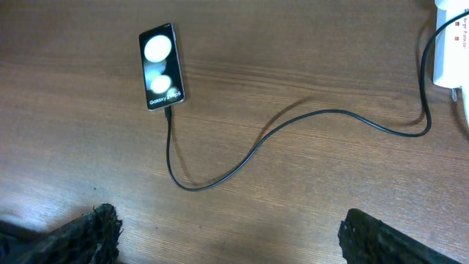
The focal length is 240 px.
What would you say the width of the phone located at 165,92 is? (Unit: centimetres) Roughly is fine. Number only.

7

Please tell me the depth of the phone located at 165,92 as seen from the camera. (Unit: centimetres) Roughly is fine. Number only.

42

